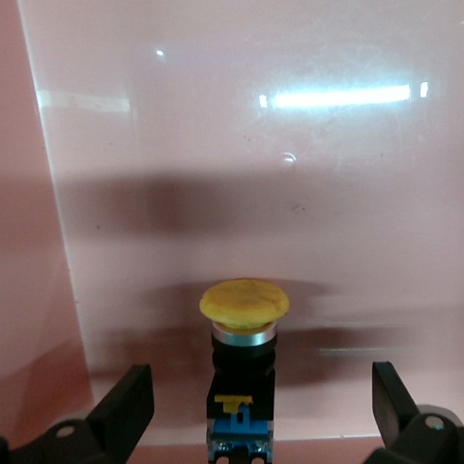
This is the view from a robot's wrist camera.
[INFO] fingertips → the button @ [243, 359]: 0.013 m
